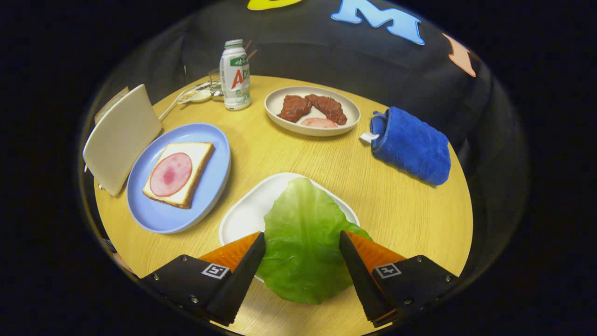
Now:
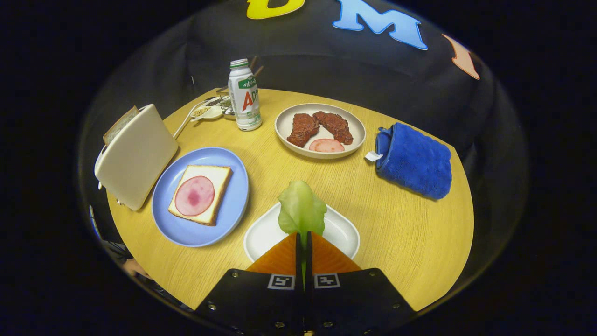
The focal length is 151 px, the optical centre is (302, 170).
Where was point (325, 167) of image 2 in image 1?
[318, 144]
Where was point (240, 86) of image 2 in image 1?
[232, 63]
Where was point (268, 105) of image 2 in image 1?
[259, 89]
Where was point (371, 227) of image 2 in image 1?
[370, 212]
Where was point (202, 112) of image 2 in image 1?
[191, 96]
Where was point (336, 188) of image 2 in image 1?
[329, 167]
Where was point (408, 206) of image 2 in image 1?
[409, 191]
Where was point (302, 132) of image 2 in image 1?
[293, 110]
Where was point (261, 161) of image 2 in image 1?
[246, 138]
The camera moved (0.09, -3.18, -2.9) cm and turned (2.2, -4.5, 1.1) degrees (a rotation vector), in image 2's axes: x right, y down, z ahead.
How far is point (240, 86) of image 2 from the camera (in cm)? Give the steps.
Match in image 1: (232, 63)
Lens distortion: too large to triangulate
Estimated depth ≈ 23.7 cm
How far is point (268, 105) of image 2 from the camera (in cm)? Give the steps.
Match in image 1: (259, 89)
Lens distortion: too large to triangulate
Estimated depth ≈ 43.0 cm
